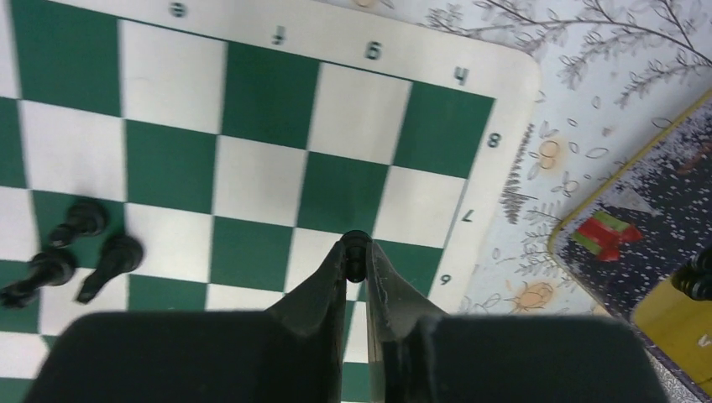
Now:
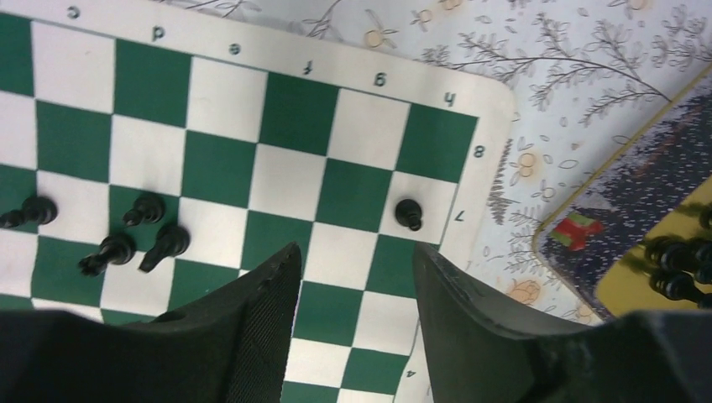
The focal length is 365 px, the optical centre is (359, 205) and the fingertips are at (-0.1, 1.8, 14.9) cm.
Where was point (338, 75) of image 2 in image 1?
[319, 45]
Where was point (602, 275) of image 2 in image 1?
[642, 297]
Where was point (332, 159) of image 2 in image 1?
[314, 152]
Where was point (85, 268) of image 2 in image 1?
[7, 299]
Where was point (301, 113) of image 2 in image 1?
[272, 96]
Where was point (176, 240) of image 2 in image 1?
[124, 258]
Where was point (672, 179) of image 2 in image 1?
out of view
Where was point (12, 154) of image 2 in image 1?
out of view
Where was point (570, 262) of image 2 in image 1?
[599, 275]
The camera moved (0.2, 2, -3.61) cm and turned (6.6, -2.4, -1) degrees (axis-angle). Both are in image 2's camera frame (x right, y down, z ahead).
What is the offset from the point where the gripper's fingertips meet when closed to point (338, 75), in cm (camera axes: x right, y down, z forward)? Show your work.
Same point in image 1: (319, 45)
Lens distortion: small
Corrected for the turn = (319, 45) rotated by (-6.6, 2.4, 1) degrees = (338, 93)
Parallax in y = 93 - 75 = 18 px
Pixels from centre = 93 - 205 = -112 px
Depth = (focal length * move down - pixels from centre * move ahead) / parallax = (365 * 2 - (-112) * (-3.61)) / 18 = (730 - 404.32) / 18 = 325.68 / 18 = 18.1 cm
Right of the camera = (x - centre x) * depth / focal length = (338 - 359) * 18.1 / 365 = -1.0 cm
Down from the camera = (y - centre y) * depth / focal length = (75 - 205) * 18.1 / 365 = -6.4 cm
Offset = (right, down, depth) - fingertips = (-1.0, -6.4, 18.1) - (-0.1, 1.8, 14.9) = (-0.9, -8.2, 3.2) cm
Would the fingertips close on that exact spot? no
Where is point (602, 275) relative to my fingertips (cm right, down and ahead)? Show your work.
Same point in image 1: (642, 297)
Lens distortion: small
Corrected for the turn = (642, 297) rotated by (-6.6, 2.4, 1) degrees = (677, 353)
Parallax in y = 353 - 275 = 78 px
Pixels from centre = 353 - 205 = 148 px
Depth = (focal length * move down - pixels from centre * move ahead) / parallax = (365 * 2 - 148 * (-3.61)) / 78 = (730 - (-534.28)) / 78 = 1264.28 / 78 = 16.2 cm
Right of the camera = (x - centre x) * depth / focal length = (602 - 359) * 16.2 / 365 = 10.8 cm
Down from the camera = (y - centre y) * depth / focal length = (275 - 205) * 16.2 / 365 = 3.1 cm
Offset = (right, down, depth) - fingertips = (10.8, 3.1, 16.2) - (-0.1, 1.8, 14.9) = (10.9, 1.3, 1.3) cm
Would the fingertips close on that exact spot? no
